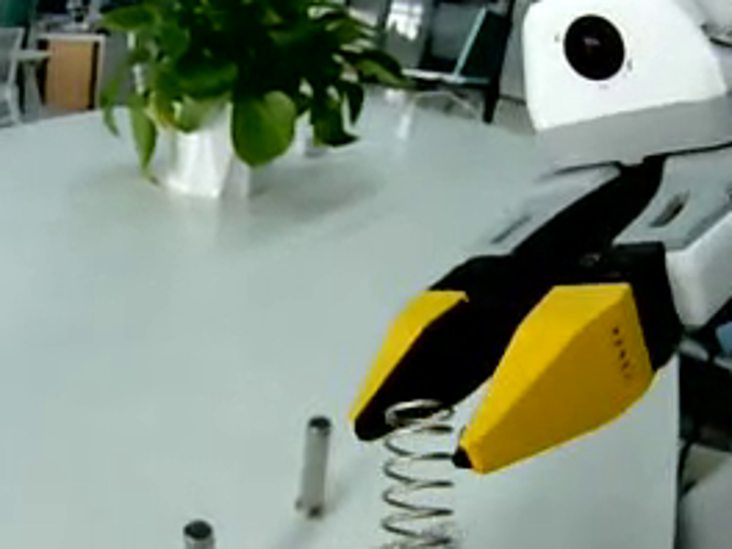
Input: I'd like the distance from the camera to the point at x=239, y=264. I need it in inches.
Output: The depth is 21.6 in.
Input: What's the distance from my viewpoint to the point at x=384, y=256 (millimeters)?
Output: 618 mm or so.
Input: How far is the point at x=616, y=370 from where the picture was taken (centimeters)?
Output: Somewhere near 12.3 cm.
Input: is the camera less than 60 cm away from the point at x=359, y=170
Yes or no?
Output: No
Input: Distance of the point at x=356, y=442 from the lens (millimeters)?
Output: Roughly 341 mm from the viewpoint.
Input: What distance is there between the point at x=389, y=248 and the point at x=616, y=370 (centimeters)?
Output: Best guess: 52.9 cm.
